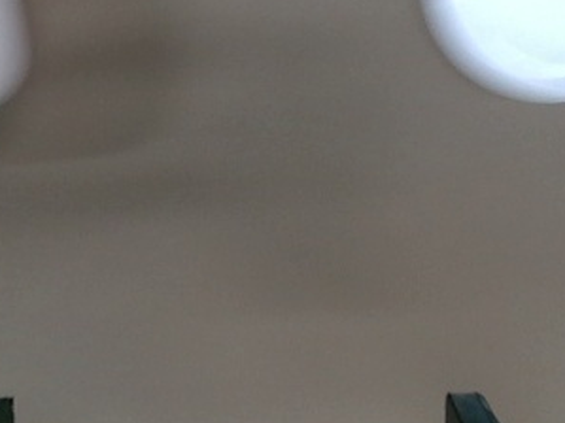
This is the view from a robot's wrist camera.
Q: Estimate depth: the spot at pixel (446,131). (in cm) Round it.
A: Maybe 53 cm.
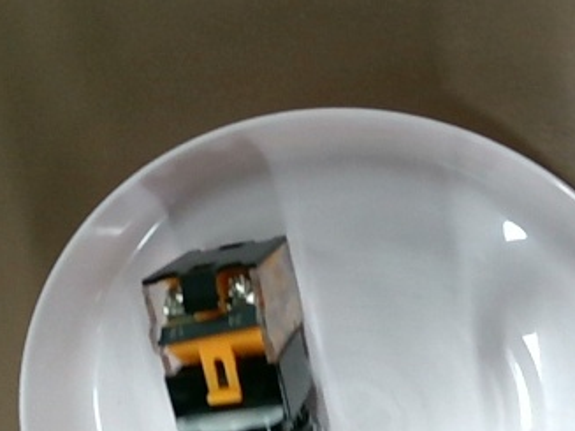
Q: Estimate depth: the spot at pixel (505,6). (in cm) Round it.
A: Maybe 17 cm.
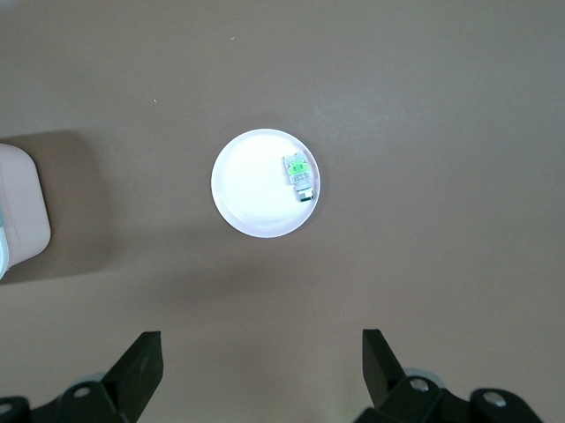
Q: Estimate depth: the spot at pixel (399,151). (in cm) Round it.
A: Maybe 58 cm.
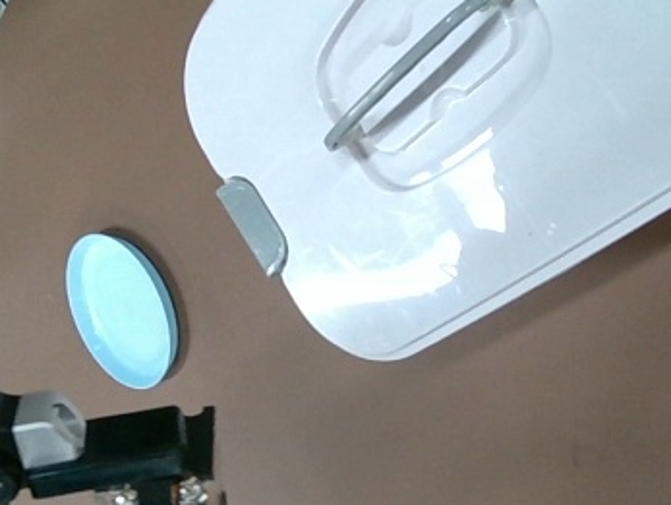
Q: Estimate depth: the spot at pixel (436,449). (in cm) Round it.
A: Maybe 64 cm.
